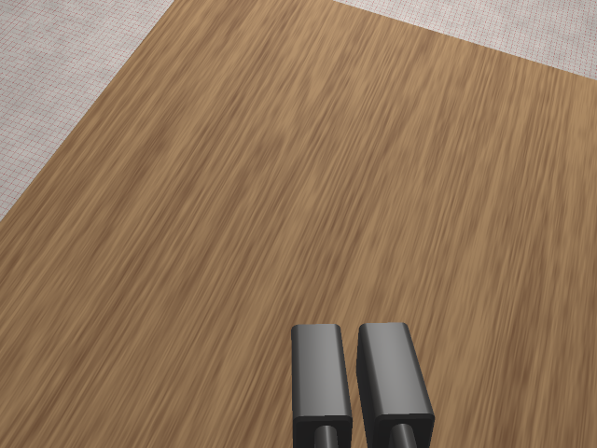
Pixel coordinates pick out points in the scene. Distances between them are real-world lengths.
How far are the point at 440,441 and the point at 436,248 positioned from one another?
11.7 centimetres

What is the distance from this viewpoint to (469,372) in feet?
0.968

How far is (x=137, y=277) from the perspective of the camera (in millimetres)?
312

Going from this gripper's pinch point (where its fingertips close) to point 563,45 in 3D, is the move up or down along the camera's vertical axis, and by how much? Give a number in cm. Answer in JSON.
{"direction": "up", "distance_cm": 56.9}

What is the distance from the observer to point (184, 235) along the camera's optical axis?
0.327 metres

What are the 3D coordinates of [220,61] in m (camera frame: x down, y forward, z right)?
(-0.128, 0.403, -0.061)

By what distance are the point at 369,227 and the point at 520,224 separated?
0.103m

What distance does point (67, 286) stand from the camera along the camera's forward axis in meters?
0.307

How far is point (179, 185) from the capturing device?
0.345 meters

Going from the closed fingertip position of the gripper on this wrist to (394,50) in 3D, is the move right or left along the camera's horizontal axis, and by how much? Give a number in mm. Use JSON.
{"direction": "right", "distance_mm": 69}

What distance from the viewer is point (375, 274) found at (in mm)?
322

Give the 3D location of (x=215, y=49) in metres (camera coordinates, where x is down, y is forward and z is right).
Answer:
(-0.138, 0.408, -0.066)

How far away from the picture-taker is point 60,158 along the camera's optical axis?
1.151ft

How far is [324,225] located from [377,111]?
10.8 centimetres

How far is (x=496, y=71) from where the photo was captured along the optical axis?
0.414 metres

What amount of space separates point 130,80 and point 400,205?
8.75 inches

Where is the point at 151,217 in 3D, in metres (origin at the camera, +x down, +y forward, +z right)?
(-0.004, 0.332, -0.095)

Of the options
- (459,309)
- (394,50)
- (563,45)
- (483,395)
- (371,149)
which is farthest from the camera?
(563,45)

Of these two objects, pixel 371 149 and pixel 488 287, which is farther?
pixel 371 149

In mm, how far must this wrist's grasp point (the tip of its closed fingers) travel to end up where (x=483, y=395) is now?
231

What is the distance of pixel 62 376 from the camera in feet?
0.925

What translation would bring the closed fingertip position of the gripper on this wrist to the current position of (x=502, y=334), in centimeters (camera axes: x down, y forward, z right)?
(4.4, 21.4, 11.3)

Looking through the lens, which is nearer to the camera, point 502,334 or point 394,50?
point 502,334

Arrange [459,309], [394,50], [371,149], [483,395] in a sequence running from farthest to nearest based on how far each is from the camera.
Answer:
1. [394,50]
2. [371,149]
3. [459,309]
4. [483,395]

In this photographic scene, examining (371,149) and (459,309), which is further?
(371,149)

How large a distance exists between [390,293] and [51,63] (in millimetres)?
1417

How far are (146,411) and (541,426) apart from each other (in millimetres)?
216
